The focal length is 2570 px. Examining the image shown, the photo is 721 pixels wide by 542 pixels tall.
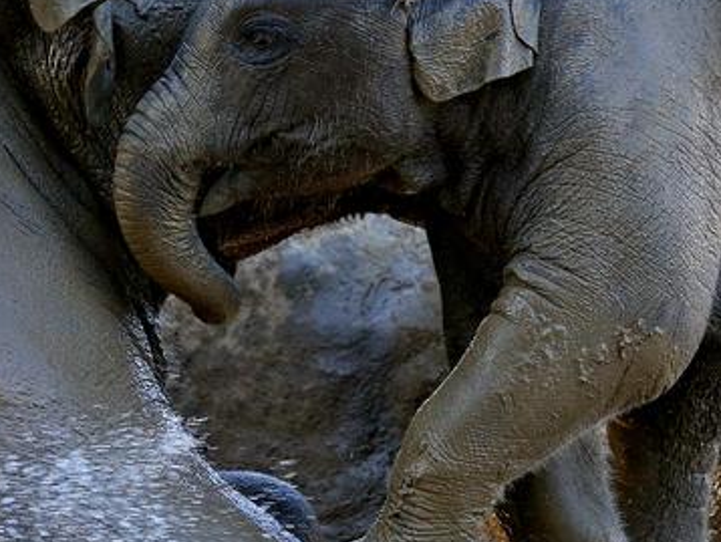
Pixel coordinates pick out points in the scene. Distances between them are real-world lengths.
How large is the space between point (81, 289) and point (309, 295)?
5.96 ft

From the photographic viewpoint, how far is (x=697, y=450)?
5.25m

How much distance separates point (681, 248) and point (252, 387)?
2.10m

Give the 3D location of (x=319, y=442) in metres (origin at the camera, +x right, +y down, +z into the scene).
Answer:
(-0.10, 0.40, 6.04)

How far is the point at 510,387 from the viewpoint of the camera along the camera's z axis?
161 inches

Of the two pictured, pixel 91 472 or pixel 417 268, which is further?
pixel 417 268

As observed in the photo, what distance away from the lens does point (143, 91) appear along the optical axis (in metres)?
4.54

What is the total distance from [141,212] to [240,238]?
0.30 meters

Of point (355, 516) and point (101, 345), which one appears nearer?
point (101, 345)

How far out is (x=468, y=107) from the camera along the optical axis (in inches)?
170

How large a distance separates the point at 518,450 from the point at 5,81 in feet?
3.81

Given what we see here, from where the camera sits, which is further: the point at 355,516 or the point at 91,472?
the point at 355,516

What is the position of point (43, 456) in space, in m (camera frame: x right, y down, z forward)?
(-0.50, 0.29, 4.07)

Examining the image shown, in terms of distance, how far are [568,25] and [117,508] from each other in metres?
1.08

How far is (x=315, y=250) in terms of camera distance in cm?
616

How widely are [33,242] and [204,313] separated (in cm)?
33

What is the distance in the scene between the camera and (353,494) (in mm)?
5994

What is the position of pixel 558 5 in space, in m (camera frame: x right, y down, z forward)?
(0.33, -0.44, 4.26)

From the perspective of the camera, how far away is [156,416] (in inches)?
168

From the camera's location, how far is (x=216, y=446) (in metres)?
6.07

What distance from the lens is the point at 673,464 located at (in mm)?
5254
